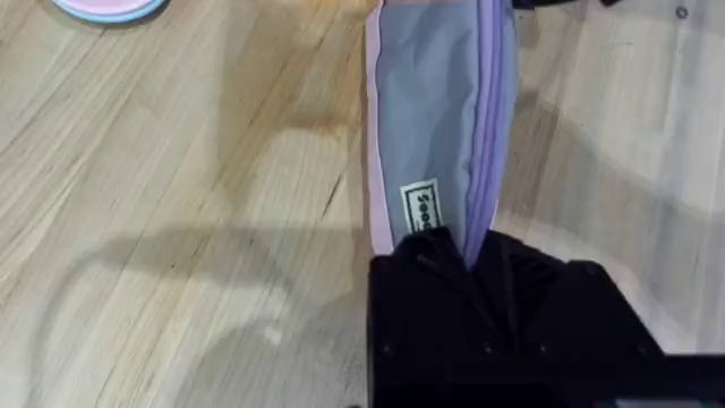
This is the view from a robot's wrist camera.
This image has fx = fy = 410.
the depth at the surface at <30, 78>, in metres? 0.243 metres
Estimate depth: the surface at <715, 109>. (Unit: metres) 0.350 metres
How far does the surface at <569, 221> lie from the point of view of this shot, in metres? 0.297 metres
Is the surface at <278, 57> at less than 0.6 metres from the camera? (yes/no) yes
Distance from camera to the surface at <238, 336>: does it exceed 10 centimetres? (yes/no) yes
